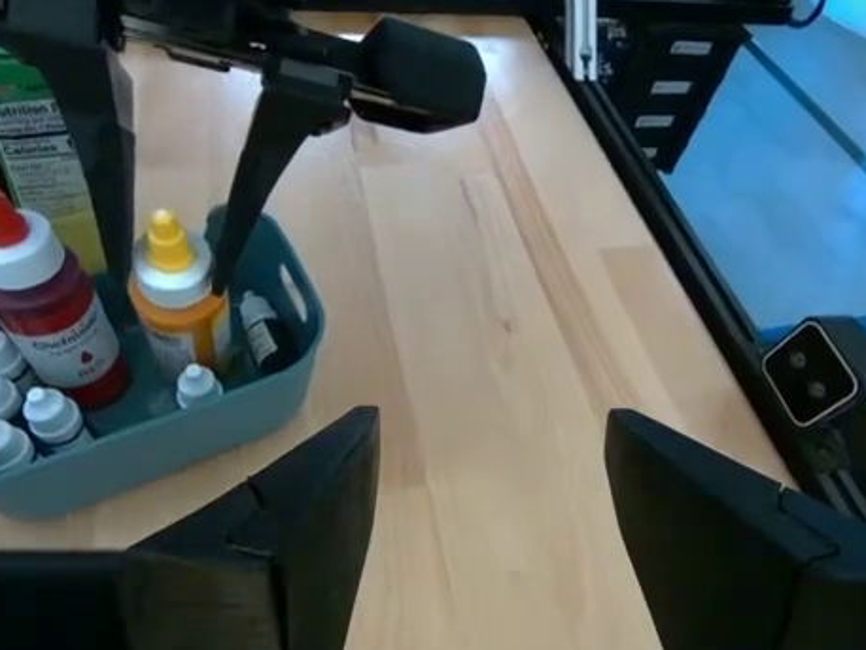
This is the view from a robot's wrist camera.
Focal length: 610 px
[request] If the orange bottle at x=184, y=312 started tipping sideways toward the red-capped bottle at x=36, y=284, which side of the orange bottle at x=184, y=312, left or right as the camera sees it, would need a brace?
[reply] left
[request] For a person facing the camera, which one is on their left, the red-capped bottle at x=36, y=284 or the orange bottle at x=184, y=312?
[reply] the orange bottle
